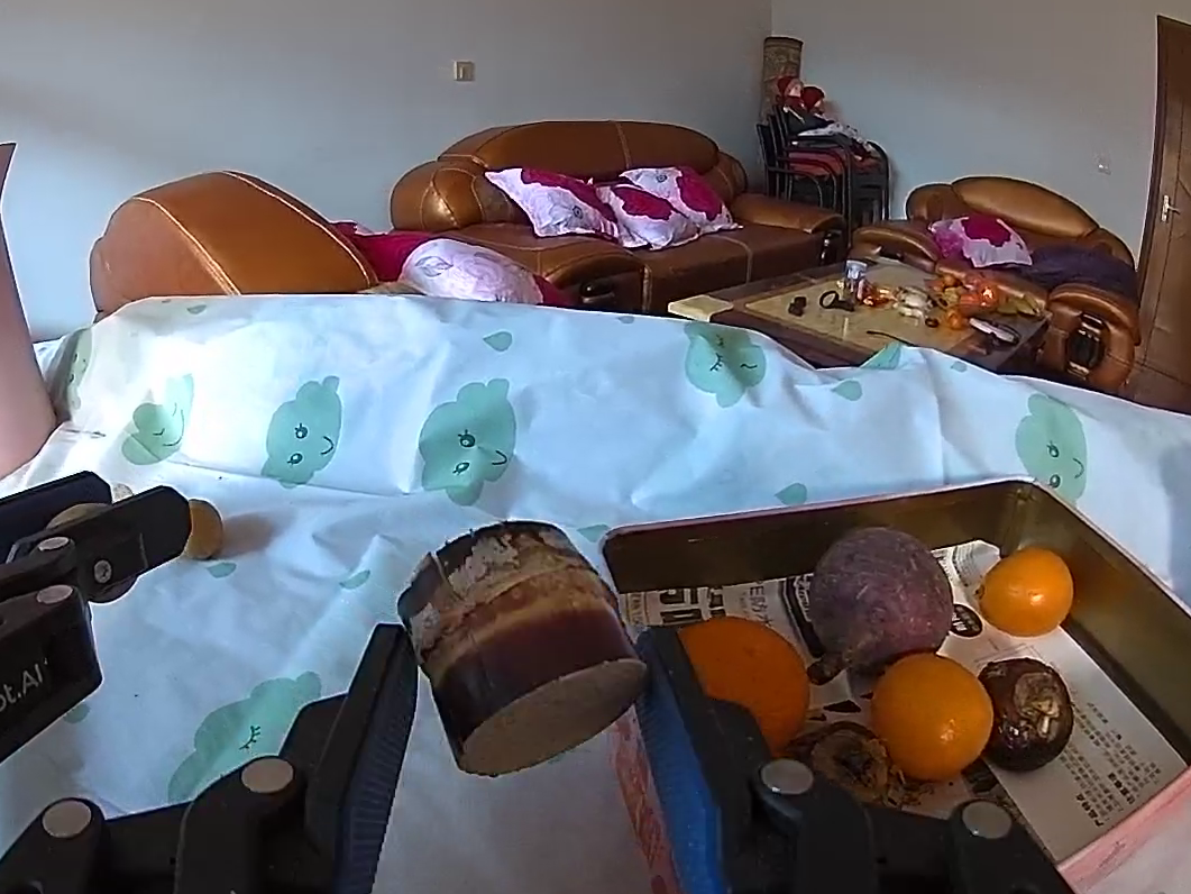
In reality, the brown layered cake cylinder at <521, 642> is 3 centimetres wide.
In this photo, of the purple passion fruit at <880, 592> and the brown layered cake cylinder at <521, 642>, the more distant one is the purple passion fruit.
